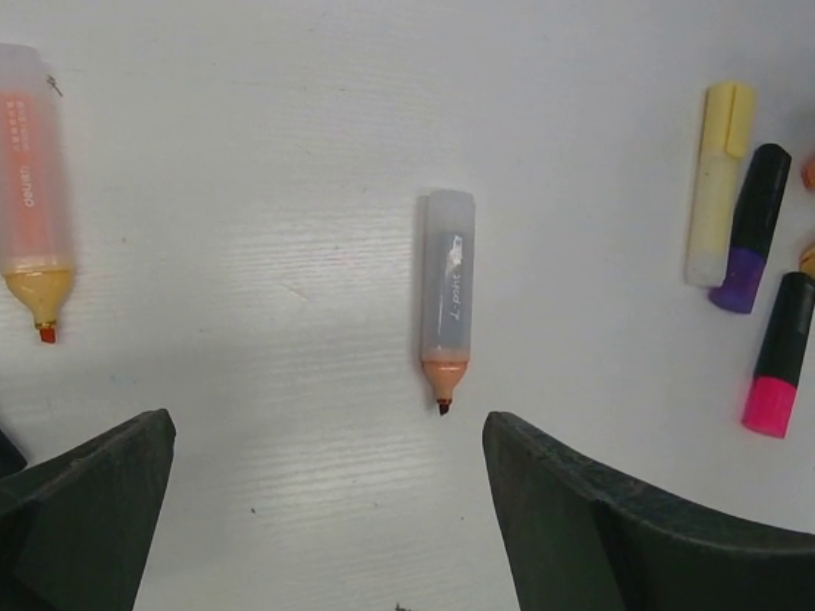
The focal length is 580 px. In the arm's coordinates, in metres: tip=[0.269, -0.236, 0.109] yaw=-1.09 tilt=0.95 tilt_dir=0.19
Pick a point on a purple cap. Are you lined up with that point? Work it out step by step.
Purple cap: at (735, 296)
Spot straight below the gripper: (249, 400)
Gap right in the image ≈ 0.280 m
Gap up in the image ≈ 0.052 m
Image right, in the arm's axes = (cos(yaw), sin(yaw)) = (cos(-1.09), sin(-1.09)) = (0.462, -0.887)
Image up, in the arm's axes = (-sin(yaw), cos(yaw)) = (0.887, 0.462)
Move = gap right * image right + gap up * image up = 0.280 * (0.462, -0.887) + 0.052 * (0.887, 0.462) = (0.175, -0.224) m
New position = tip + move = (0.269, -0.236) + (0.175, -0.224) = (0.444, -0.460) m
Distance to move = sqrt(0.175^2 + (-0.224)^2) = 0.284 m
Lined up (within 0.02 m)? 0.284 >= 0.02, so no
